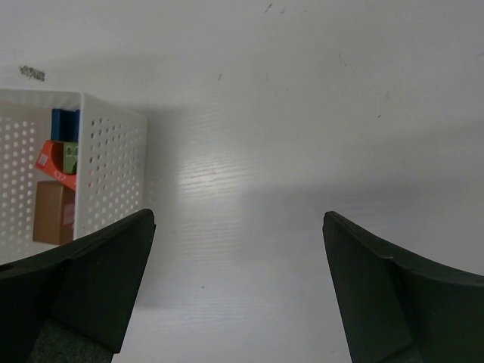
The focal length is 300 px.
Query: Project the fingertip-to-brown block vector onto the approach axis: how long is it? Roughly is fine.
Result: 3 inches
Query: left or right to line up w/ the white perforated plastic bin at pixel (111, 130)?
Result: left
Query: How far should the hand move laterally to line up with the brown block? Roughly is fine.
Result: left by 7 inches
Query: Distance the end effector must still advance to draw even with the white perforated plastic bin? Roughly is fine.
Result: 4 inches
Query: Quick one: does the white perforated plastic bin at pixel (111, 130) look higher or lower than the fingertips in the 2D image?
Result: higher
